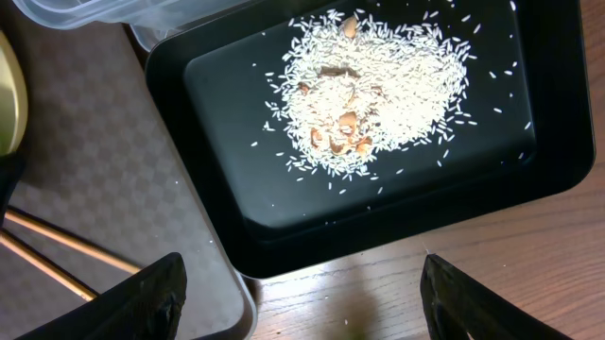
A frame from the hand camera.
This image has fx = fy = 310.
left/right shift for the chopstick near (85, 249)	Left: 203 millimeters.
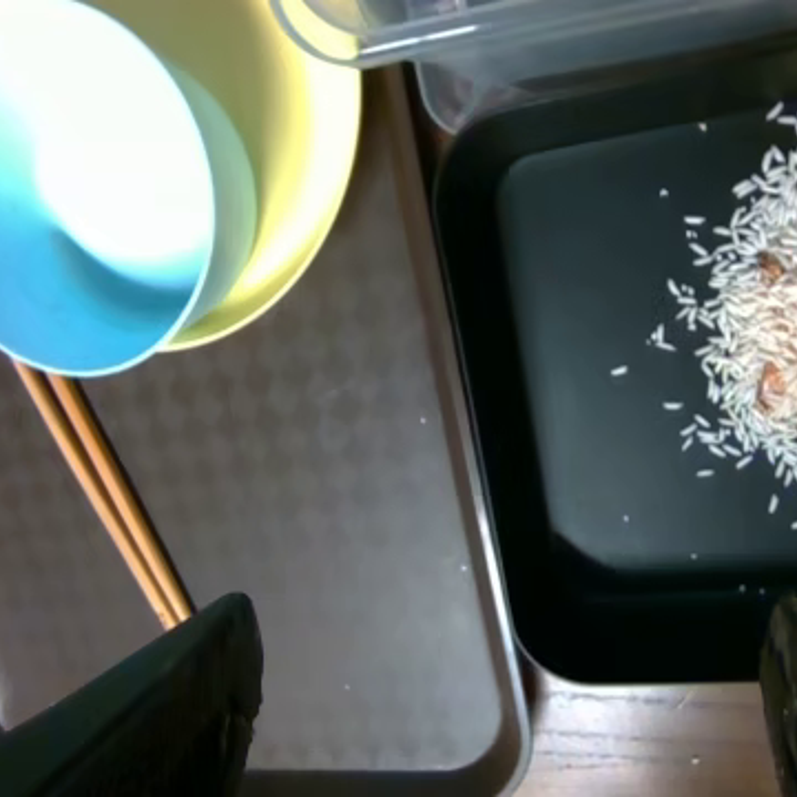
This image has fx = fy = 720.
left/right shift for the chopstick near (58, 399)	Left: 194 millimeters.
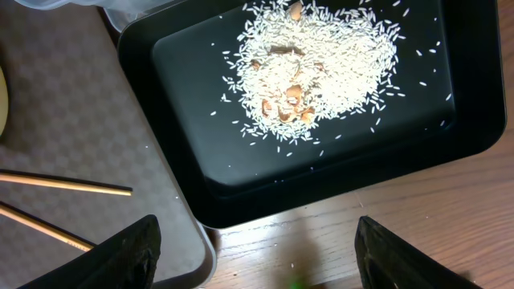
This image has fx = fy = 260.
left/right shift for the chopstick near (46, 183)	Left: 223 millimeters.
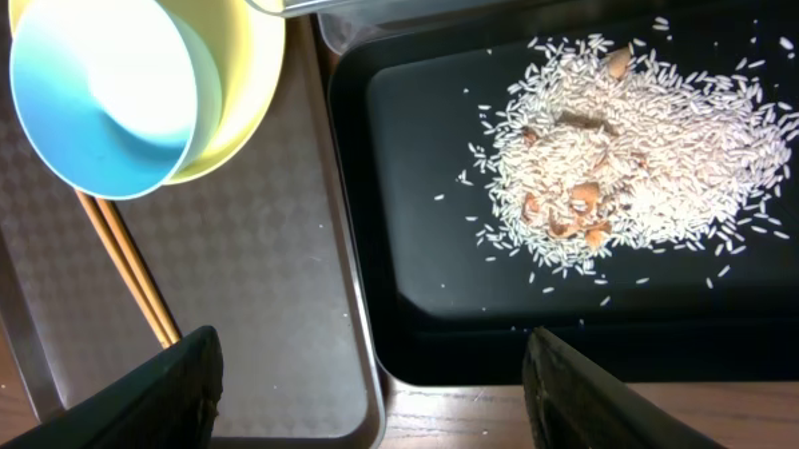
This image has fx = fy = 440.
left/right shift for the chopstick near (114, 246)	Left: 187 millimeters.
